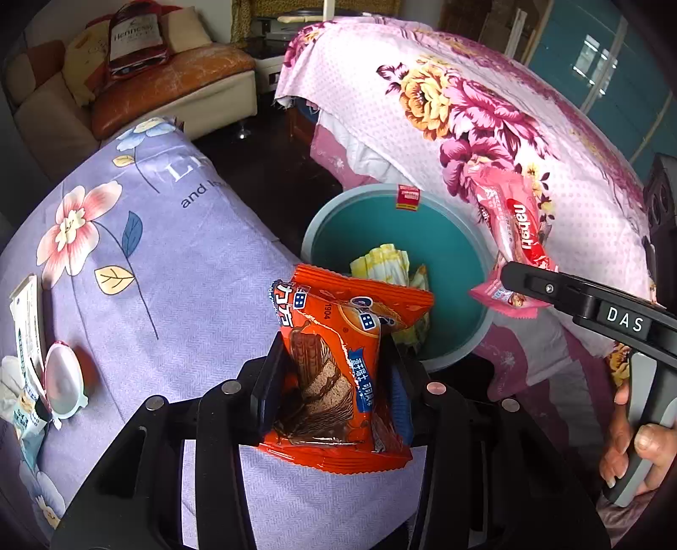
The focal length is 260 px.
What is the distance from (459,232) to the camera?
318mm

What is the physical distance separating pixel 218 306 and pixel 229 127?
1.128 m

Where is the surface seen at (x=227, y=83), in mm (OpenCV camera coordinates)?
(-371, -687, 693)

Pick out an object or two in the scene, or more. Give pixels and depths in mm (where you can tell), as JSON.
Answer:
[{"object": "draped bed", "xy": [529, 140], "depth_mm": 247}, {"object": "sofa", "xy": [169, 91], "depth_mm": 568}, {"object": "bin", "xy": [456, 254], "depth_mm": 337}, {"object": "table", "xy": [177, 270], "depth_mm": 188}, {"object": "shell-shaped lid", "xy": [63, 386]}, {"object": "carton", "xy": [27, 321]}]

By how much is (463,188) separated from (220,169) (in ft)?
3.051

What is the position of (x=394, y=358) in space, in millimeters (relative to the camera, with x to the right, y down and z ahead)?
(25, 32, 95)

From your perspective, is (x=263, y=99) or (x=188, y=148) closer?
(x=188, y=148)

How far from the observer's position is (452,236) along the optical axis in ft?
1.087

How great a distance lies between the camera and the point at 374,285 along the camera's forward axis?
0.118 m

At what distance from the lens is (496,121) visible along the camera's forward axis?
26.5cm

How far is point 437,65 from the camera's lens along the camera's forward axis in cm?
30.3

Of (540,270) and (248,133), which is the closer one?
(540,270)

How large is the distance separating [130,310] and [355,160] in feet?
1.599

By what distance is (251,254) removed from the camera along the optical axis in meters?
0.199

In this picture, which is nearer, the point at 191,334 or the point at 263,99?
the point at 191,334

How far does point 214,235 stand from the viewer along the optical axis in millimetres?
204

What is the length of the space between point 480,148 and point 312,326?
36.0 cm

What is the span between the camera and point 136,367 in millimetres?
149
